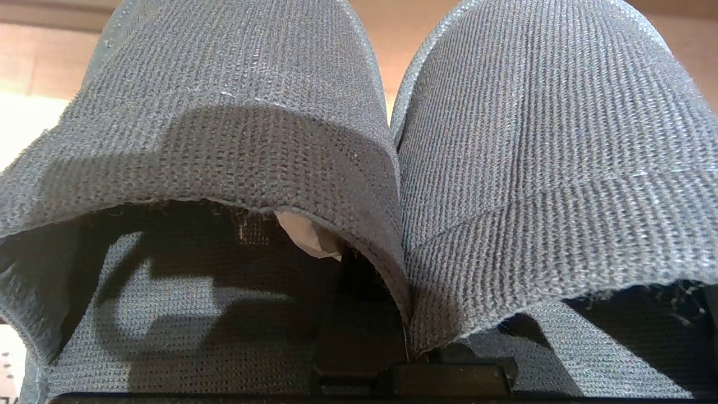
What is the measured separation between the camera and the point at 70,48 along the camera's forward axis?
1.981 feet

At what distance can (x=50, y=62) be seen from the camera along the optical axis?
1.972 ft

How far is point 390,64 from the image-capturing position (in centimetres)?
61.6

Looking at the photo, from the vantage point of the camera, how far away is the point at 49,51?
0.602 m

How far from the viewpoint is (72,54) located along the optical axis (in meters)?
0.603

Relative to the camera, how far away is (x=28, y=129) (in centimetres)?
59.0

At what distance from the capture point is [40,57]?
0.601 meters

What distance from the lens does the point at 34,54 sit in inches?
23.67

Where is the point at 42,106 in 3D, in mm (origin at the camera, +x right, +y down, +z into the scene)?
(-529, -159, 594)

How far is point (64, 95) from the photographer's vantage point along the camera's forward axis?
597 mm
